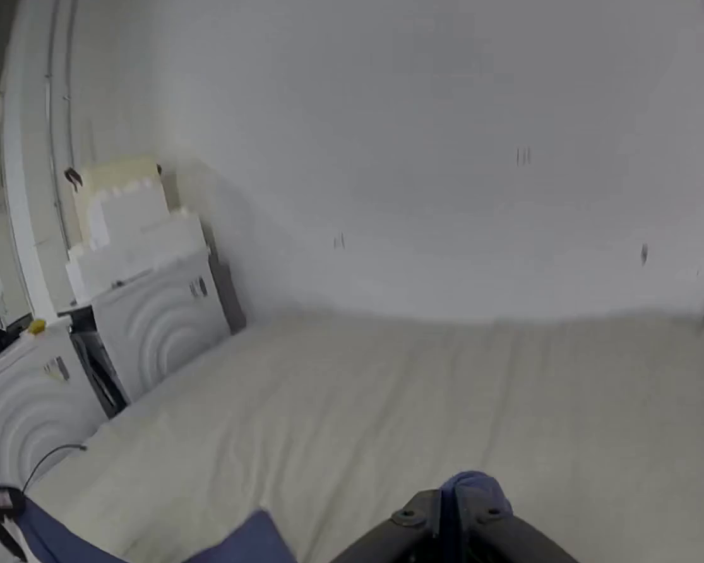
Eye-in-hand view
Guess how far the point at (220, 316) is from the lens. (Unit: metres) No need to be exact. Tell me briefly. I'd estimate 1.53 metres.
How far is the point at (429, 370) from me, looking through this camera (metres)? No need to be exact. Tell me briefly. Estimated at 0.81 metres.
How far back from the lens is the point at (393, 132) (metres)? No need to be exact. Tell me briefly. 1.07 metres, roughly.
Is the point at (194, 101) farther from the camera than the point at (288, 533), or is it the other way around? Tell me briefly. Probably the point at (194, 101).
Which one is closer up, the point at (446, 130) or the point at (380, 394)? Tell me briefly. It's the point at (380, 394).
How far do you reckon the point at (194, 101) is from the point at (429, 370) (metres)? No need to be exact. Tell me briefly. Approximately 1.53 metres.
Say how far the point at (446, 130) is from the point at (288, 533). (Unit: metres) No need to be exact. Tell me briefly. Best guess: 1.04 metres.
Based on this photo, what's the distance between the point at (380, 394) and the point at (393, 132) (metres)? No need to be exact. Tell me briefly. About 0.78 metres apart.
